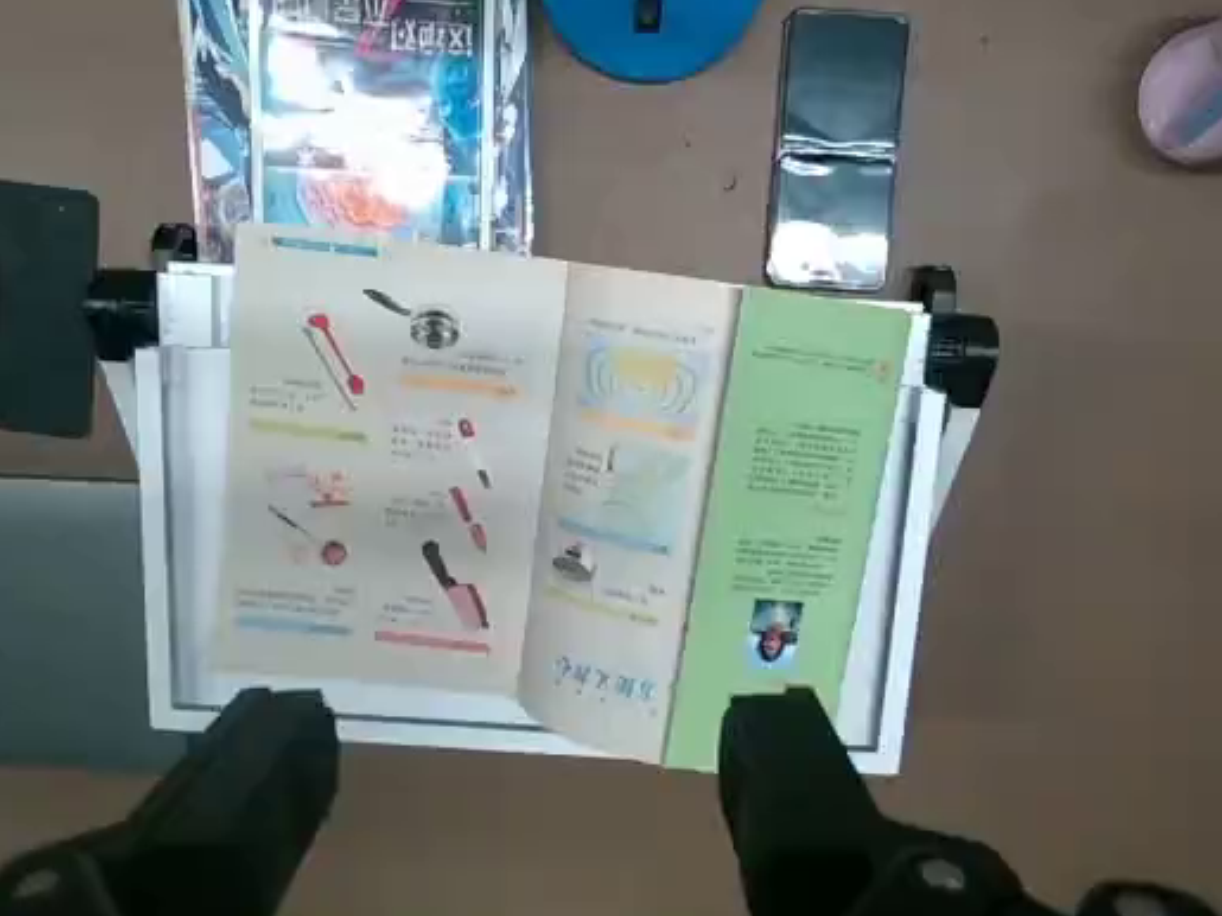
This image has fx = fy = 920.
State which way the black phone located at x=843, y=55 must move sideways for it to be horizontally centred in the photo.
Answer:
Left
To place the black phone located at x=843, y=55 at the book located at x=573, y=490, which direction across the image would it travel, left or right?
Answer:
Left
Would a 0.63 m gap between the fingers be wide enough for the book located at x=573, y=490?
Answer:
Yes
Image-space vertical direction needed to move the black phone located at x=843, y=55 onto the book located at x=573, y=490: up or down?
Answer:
Down
